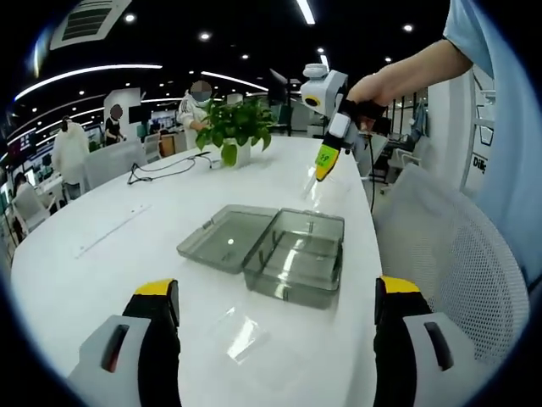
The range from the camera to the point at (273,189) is 20.9 inches.
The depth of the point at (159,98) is 161.7 inches.
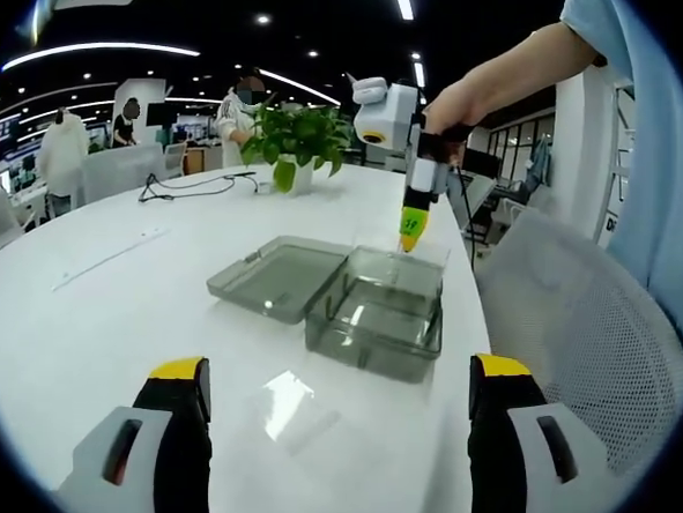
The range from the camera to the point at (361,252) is 12.8 inches.
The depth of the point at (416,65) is 129.7 inches.
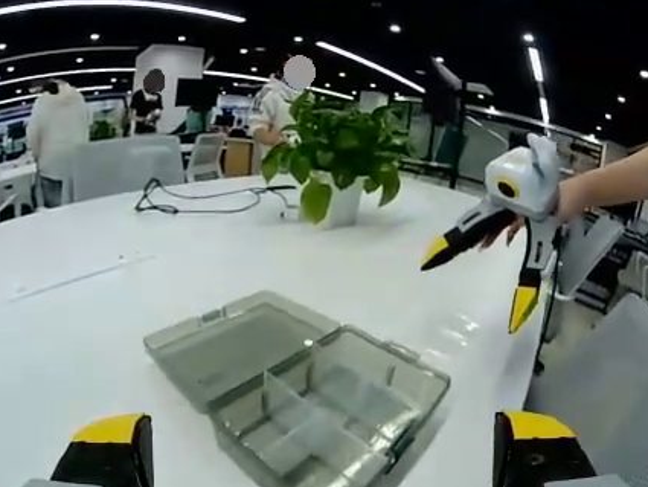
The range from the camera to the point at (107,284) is 15.8 inches.
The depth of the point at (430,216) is 40.1 inches.
